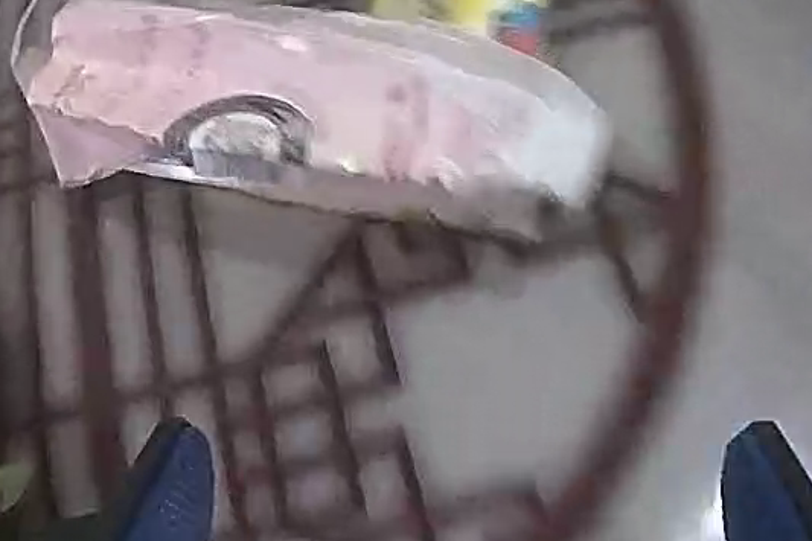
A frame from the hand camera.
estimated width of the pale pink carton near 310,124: 2 in
